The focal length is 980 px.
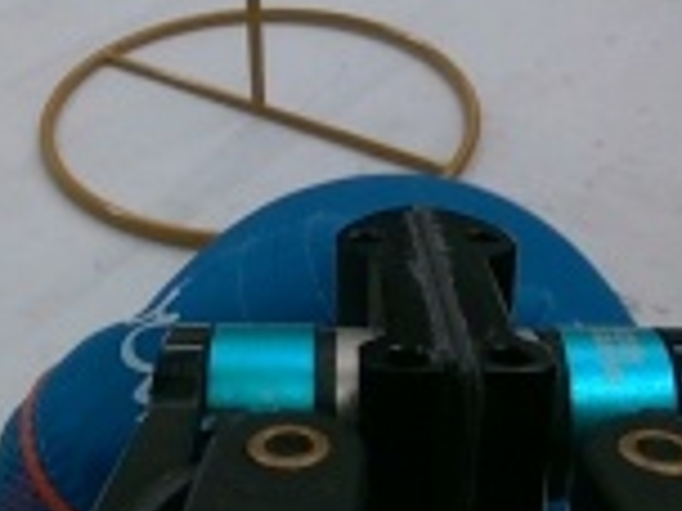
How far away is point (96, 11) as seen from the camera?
16.76 inches

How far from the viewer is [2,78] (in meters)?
0.379

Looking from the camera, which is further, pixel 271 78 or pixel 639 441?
pixel 271 78

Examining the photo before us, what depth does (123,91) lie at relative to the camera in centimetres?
37.1

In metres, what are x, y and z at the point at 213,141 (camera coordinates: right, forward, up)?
(-0.045, 0.345, 0.041)

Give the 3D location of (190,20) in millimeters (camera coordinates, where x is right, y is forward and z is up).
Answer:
(-63, 409, 99)

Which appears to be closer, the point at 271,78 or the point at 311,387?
the point at 311,387

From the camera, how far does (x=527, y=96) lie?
374 millimetres

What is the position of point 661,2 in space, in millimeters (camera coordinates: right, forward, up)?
(144, 438, 114)

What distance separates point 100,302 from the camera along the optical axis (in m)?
0.281

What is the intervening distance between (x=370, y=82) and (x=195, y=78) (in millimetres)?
68

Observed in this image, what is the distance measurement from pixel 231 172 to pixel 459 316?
0.800ft

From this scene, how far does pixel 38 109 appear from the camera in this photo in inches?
14.27

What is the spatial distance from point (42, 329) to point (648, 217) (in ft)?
0.627

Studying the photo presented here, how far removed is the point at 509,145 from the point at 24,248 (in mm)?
168

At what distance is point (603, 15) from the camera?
0.426 meters

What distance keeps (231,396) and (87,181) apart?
25.2 cm

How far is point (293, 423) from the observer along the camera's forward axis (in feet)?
0.244

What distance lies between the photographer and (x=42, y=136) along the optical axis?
13.40 inches

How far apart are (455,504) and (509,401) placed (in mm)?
11
